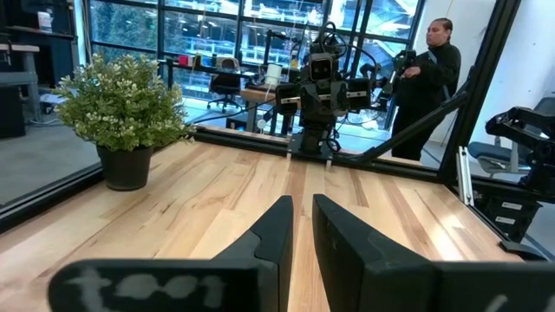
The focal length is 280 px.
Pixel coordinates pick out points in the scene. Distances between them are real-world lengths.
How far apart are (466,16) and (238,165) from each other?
13.253 ft

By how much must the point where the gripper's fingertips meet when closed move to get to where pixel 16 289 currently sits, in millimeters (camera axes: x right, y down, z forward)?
(-267, 109, 163)

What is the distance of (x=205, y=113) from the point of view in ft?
12.10

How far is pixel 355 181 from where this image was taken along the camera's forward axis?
67.2 centimetres

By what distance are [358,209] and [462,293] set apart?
525 mm

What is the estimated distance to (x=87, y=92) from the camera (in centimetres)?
38.8

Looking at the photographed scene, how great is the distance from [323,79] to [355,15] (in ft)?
12.72

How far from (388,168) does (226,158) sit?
426 millimetres

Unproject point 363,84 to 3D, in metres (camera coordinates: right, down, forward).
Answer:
(0.169, -0.150, 0.563)

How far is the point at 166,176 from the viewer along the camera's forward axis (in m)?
0.55

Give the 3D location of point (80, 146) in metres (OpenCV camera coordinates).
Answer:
(-1.989, -0.121, 2.779)

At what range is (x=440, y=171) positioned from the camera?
0.73m

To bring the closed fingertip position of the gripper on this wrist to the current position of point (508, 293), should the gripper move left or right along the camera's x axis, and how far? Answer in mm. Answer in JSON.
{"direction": "right", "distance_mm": 20}

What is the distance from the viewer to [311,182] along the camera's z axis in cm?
62.8

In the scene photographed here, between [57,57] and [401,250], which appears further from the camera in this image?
[57,57]

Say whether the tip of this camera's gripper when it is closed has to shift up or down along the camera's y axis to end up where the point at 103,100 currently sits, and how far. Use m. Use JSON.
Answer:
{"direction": "up", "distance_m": 0.099}

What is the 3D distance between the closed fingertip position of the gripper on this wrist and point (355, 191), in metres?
0.54

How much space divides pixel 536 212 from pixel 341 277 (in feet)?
3.07

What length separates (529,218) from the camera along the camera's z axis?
73.1 cm

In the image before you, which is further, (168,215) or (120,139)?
(168,215)

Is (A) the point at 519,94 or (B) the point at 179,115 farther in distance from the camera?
(A) the point at 519,94

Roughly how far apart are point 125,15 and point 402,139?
483.0 cm

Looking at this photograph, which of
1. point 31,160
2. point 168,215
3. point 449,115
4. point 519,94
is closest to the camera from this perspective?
point 168,215

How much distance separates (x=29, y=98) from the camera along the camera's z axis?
3.03 m

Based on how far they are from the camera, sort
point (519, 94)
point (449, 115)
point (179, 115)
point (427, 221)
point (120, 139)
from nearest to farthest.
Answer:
point (120, 139), point (179, 115), point (427, 221), point (449, 115), point (519, 94)

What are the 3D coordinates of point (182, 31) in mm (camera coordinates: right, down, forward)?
(-1433, -1885, 4130)

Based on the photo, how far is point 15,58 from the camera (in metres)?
2.81
